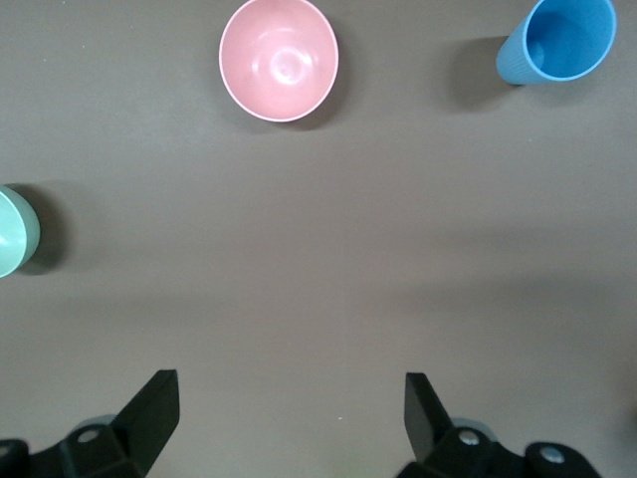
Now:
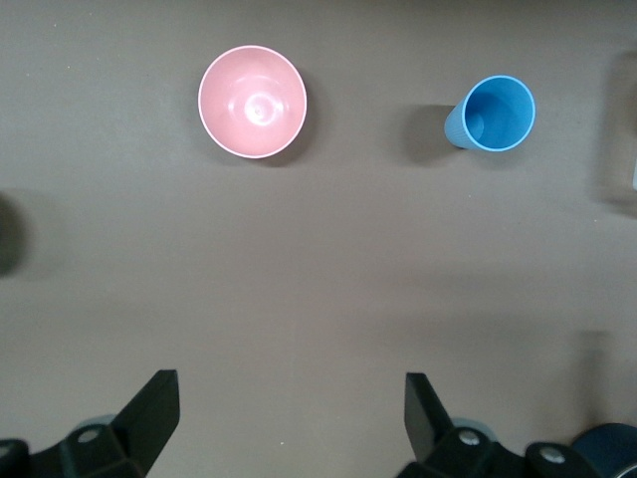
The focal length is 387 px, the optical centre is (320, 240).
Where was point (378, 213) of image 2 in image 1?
[426, 170]
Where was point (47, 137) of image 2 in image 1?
[72, 124]
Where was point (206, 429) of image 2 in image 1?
[262, 407]
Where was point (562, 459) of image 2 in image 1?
on the gripper
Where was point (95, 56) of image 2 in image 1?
[107, 30]
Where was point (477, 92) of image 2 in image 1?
[539, 12]
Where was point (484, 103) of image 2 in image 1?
[543, 27]
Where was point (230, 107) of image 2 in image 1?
[254, 67]
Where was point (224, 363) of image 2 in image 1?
[274, 342]
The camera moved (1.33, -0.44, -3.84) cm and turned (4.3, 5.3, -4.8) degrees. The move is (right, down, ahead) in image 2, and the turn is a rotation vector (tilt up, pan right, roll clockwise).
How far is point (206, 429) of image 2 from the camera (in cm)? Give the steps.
In image 1: (262, 407)
Lens distortion: small
Without the rotation = (262, 407) rotated by (-4.3, -5.3, 4.8) degrees = (206, 439)
Shift in y = 439 - 429 = 10 px
Pixels from centre = 439 - 240 = 199 px
Depth = (focal length * move down - pixels from centre * move ahead) / shift = (387 * (-0.44) - 199 * (-3.84)) / 10 = (-170.28 - (-764.16)) / 10 = 593.88 / 10 = 59.4 cm
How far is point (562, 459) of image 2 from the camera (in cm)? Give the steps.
In image 1: it moves with the camera, so can't triangulate
Depth ≈ 9.2 cm
